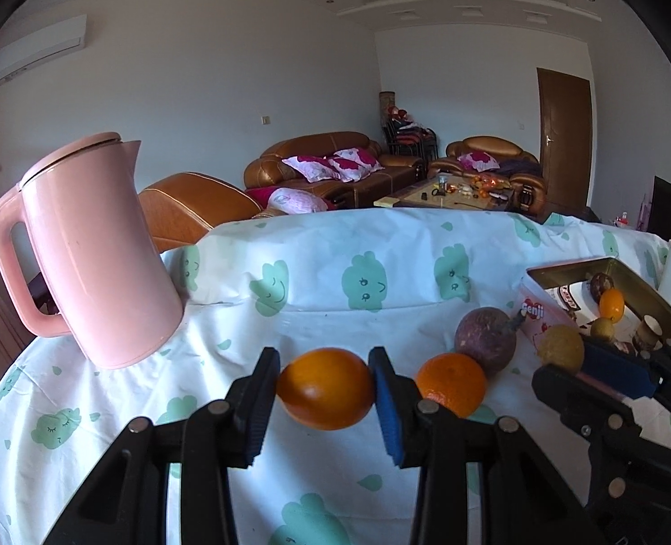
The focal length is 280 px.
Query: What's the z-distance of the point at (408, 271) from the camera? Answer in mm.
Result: It's about 265 mm away.
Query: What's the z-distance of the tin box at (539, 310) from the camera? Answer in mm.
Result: It's about 184 mm away.
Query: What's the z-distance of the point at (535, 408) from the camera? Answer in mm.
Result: It's about 139 mm away.
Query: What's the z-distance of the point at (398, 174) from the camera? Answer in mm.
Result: It's about 2859 mm away.
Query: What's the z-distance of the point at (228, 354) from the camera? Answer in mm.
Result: It's about 203 mm away.
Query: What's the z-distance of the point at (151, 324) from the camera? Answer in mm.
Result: It's about 223 mm away.
